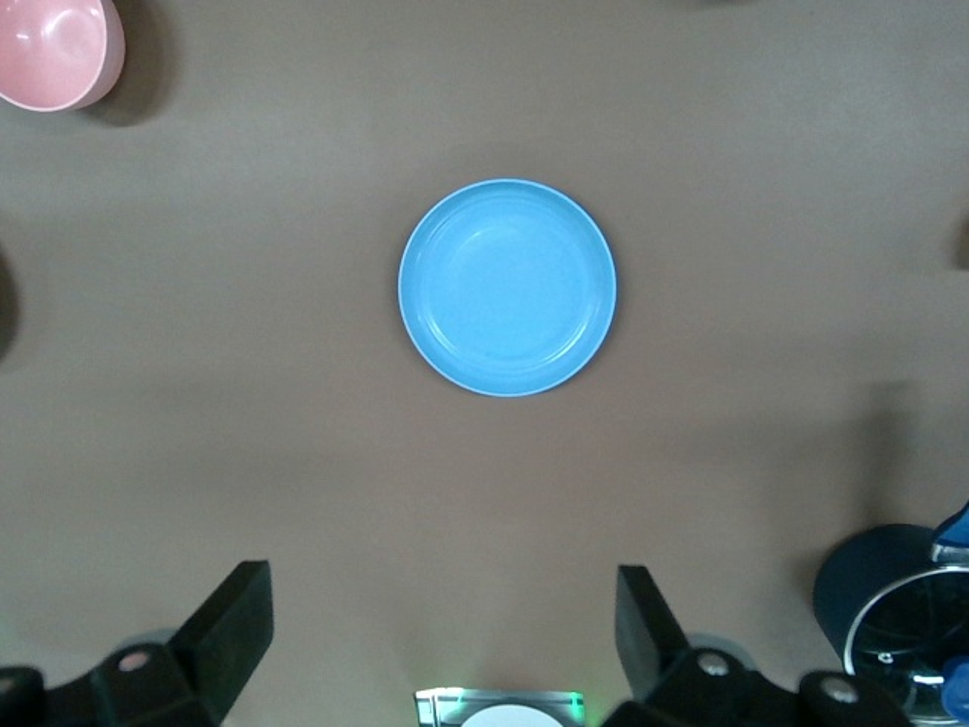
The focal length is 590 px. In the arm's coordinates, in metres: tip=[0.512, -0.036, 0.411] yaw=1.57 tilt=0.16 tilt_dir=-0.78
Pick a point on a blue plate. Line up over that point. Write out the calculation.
Blue plate: at (506, 291)
Going straight down, the gripper lands at: (520, 331)
Error right in the picture ≈ -0.013 m
Error up in the picture ≈ 0.038 m
Picture right, in the arm's axes = (cos(yaw), sin(yaw)) = (cos(1.57), sin(1.57)) = (0.001, 1.000)
Picture up, in the arm's axes = (-sin(yaw), cos(yaw)) = (-1.000, 0.001)
Move = error right × picture right + error up × picture up = -0.013 × (0.001, 1.000) + 0.038 × (-1.000, 0.001) = (-0.038, -0.013) m
Target = tip + move = (0.512, -0.036) + (-0.038, -0.013) = (0.474, -0.049) m
Distance to move = √((-0.038)² + (-0.013)²) = 0.040 m
Lined up to begin with (within 0.02 m)? 0.040 ≥ 0.02, so no
